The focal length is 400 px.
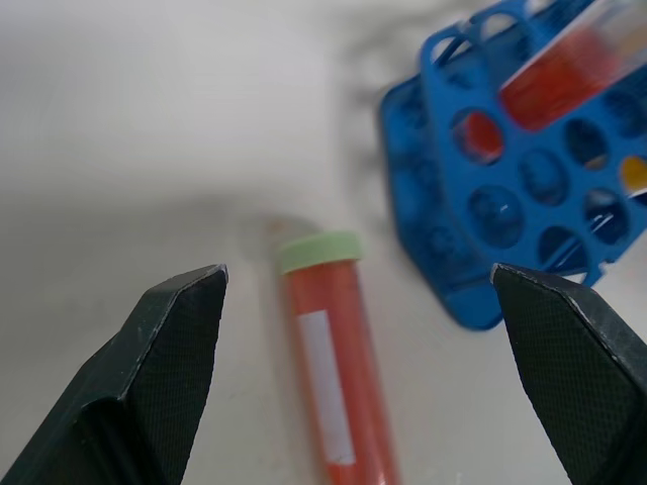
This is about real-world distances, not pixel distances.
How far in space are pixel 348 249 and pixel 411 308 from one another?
52mm

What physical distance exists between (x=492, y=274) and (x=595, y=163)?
0.145 metres

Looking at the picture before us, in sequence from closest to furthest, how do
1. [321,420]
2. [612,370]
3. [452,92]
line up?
[612,370] → [321,420] → [452,92]

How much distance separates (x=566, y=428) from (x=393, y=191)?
152mm

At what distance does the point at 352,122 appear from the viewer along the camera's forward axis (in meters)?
0.214

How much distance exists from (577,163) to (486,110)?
54mm

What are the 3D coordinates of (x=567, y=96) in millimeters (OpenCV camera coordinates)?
(100, -60, 160)

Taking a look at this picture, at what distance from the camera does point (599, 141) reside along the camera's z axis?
0.652ft

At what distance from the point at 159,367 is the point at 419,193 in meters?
0.172

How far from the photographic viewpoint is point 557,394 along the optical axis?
0.074m

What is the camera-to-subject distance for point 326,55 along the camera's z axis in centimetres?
21.8

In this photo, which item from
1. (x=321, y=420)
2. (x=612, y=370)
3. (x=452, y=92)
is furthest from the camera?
(x=452, y=92)

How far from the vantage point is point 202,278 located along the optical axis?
8.6 cm

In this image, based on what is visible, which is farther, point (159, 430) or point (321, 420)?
point (321, 420)

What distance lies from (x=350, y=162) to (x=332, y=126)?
0.021 m

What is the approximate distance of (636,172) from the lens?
7.85 inches

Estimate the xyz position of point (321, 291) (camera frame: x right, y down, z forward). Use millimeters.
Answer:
(0, 19, 164)

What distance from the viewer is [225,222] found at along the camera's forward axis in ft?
0.585

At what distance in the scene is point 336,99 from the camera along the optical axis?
8.42 inches

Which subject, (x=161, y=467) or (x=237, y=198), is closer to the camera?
(x=161, y=467)

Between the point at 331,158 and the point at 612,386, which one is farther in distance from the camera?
the point at 331,158

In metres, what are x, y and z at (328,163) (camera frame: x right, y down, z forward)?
(0.003, -0.041, 0.203)

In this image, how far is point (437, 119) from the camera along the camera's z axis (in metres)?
0.176
